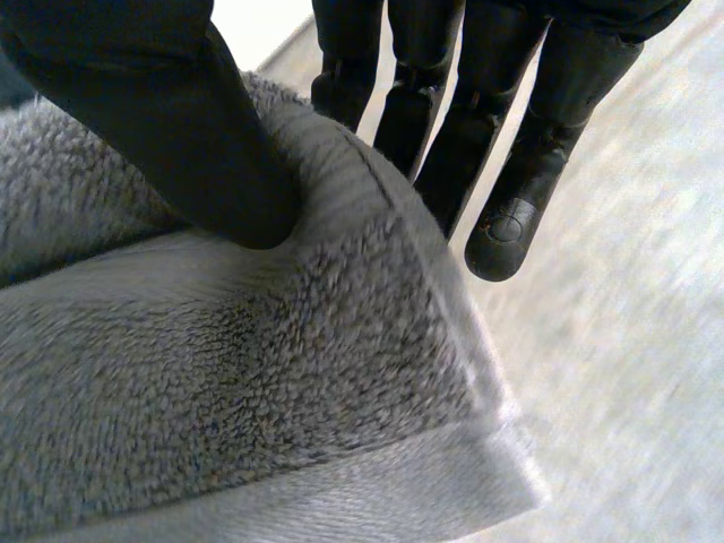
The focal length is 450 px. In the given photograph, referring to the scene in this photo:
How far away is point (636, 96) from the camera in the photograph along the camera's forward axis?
65.1 cm

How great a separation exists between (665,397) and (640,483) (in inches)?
4.41

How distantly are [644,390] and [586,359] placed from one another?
7.6 centimetres

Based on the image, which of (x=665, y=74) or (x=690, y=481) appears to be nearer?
(x=690, y=481)

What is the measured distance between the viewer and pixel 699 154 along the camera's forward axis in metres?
0.60

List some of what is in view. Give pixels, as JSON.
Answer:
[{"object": "towel", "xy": [284, 375]}]

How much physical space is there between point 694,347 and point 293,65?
2.786ft

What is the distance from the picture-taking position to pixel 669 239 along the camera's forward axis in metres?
0.60

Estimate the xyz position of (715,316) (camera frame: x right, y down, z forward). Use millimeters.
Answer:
(453, 61, 560)

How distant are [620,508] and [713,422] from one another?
155mm

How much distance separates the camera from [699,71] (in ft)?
2.05

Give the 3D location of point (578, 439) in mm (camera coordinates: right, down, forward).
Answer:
(293, 228, 588)

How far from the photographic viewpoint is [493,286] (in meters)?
0.67

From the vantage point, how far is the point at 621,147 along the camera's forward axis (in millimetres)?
645

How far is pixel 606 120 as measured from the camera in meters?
0.66

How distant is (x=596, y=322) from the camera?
1.997 feet
